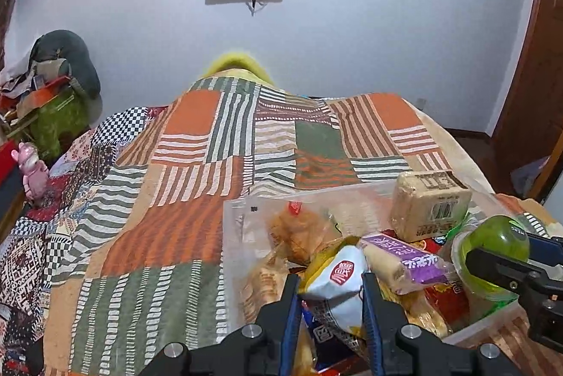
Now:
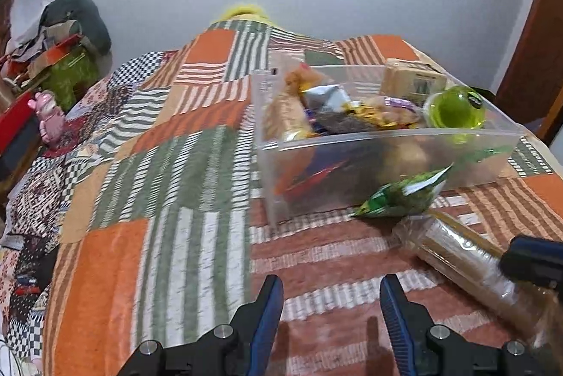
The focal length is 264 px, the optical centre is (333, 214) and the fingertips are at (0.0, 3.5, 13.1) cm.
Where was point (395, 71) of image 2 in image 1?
[411, 197]
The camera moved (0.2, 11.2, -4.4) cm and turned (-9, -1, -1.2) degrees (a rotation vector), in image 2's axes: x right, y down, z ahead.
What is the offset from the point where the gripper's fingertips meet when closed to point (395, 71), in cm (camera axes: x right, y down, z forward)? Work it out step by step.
In image 1: (411, 197)
Lens distortion: too large to triangulate
Depth ≈ 25.4 cm
Right of the camera ≈ 6.9 cm
Down from the camera ≈ -15.7 cm
From the fingertips = (right, down, depth) − fingertips = (6.9, -15.7, 25.4) − (0.0, 3.5, 13.1) = (6.9, -19.2, 12.3) cm
Would closing now pinch that exact spot? no
